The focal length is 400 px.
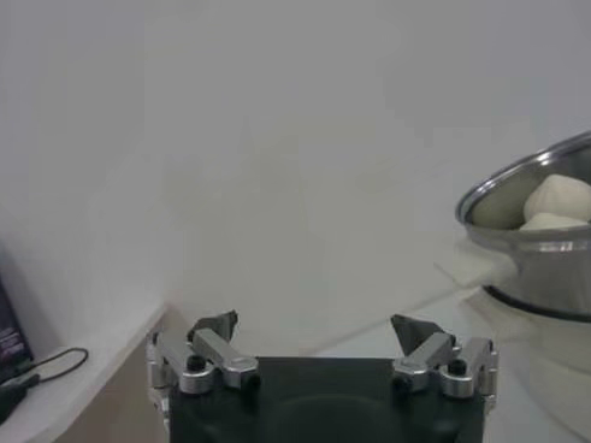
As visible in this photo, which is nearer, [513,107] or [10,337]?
[513,107]

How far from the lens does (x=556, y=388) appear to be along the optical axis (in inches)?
13.67

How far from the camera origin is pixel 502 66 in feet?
2.156

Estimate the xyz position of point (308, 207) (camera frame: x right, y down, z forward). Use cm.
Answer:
(2.4, -2.4, 70.9)

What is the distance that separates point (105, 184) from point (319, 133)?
0.399 metres

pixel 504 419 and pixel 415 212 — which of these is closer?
pixel 504 419

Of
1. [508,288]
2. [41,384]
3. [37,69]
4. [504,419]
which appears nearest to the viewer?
[508,288]

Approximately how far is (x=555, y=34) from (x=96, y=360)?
34.33 inches

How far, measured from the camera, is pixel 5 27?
0.693 m

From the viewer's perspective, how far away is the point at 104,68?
695 mm

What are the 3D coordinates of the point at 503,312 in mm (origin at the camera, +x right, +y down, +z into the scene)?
(188, 82, 353)

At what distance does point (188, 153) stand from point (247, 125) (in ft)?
0.382

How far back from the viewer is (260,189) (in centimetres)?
70.9

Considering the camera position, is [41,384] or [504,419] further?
[41,384]

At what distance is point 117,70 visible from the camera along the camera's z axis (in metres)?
0.694

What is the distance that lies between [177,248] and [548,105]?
69.2cm

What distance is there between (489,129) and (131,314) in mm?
724

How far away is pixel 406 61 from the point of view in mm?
664

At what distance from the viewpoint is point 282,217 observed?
0.714 meters

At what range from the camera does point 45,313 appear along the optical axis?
76.7 centimetres

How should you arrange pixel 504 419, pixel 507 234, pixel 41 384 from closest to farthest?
pixel 507 234, pixel 504 419, pixel 41 384

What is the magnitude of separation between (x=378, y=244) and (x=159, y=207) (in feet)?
1.320

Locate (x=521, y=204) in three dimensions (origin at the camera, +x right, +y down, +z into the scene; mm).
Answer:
(269, -21, 467)
